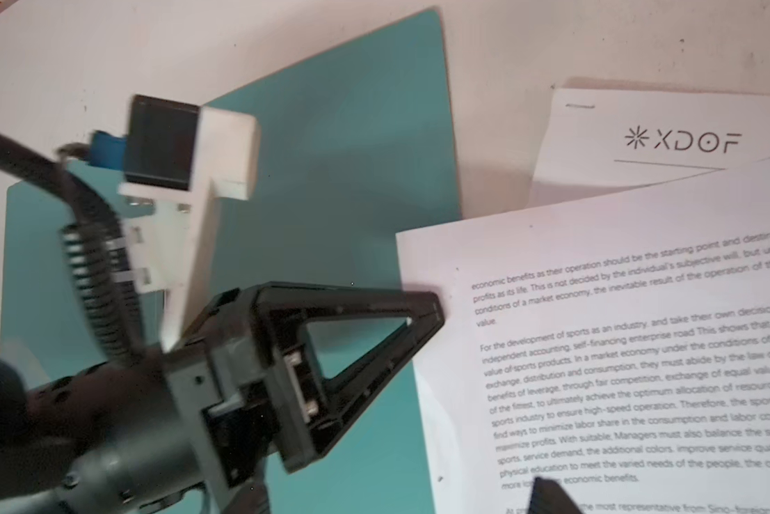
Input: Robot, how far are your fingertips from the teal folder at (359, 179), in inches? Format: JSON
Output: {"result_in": 8.4}
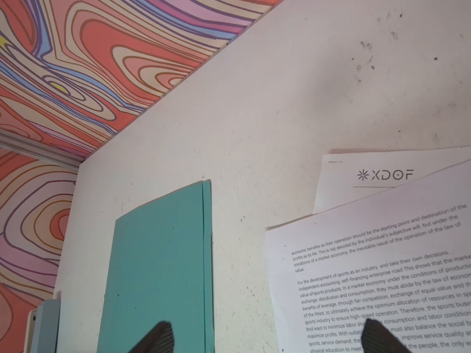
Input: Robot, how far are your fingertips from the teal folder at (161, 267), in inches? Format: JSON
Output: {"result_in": 12.3}
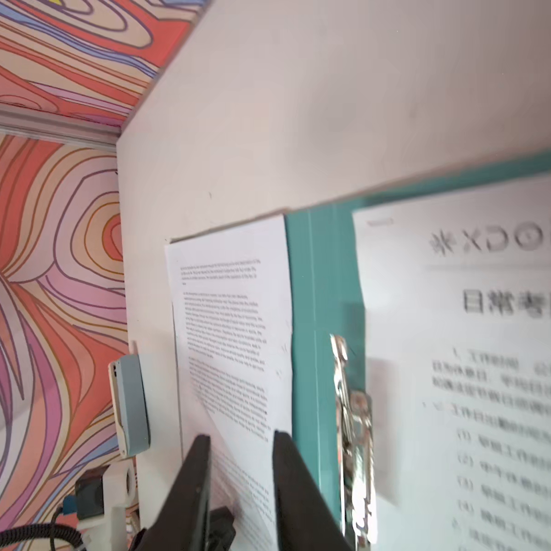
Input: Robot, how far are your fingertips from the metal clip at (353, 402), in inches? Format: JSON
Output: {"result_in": 4.5}
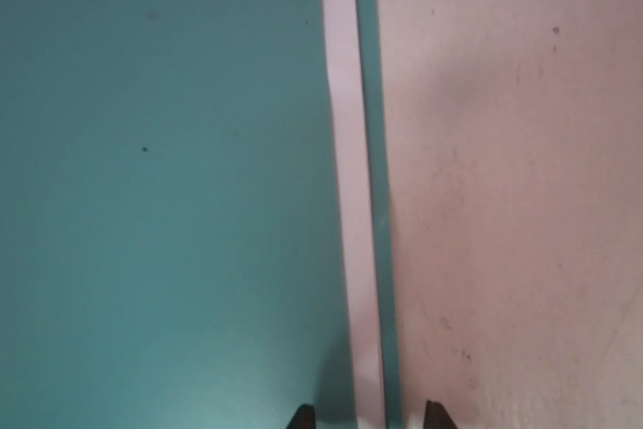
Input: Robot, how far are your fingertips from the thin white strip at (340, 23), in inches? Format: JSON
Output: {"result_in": 4.5}
